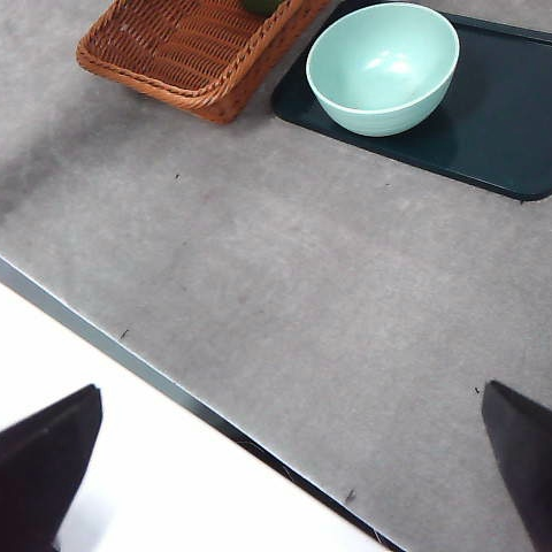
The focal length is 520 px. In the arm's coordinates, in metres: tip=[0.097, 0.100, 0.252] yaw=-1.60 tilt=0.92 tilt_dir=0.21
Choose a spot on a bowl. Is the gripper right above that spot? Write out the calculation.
Bowl: at (381, 66)
Where the gripper would land: (402, 505)
Gap right in the image ~ 0.017 m (measured in the arm's xy plane; from this camera angle, the point appears left of the landing spot)
Gap up in the image ~ 0.359 m
Image right, in the arm's axes = (cos(yaw), sin(yaw)) = (cos(-1.60), sin(-1.60)) = (-0.029, -1.000)
Image up, in the arm's axes = (-sin(yaw), cos(yaw)) = (1.000, -0.029)
Move = gap right * image right + gap up * image up = 0.017 * (-0.029, -1.000) + 0.359 * (1.000, -0.029) = (0.359, -0.027) m
New position = tip + move = (0.097, 0.100) + (0.359, -0.027) = (0.456, 0.073) m
Length of the move = sqrt(0.359**2 + (-0.027)**2) = 0.360 m
Lined up (within 0.02 m)? 0.360 >= 0.02, so no
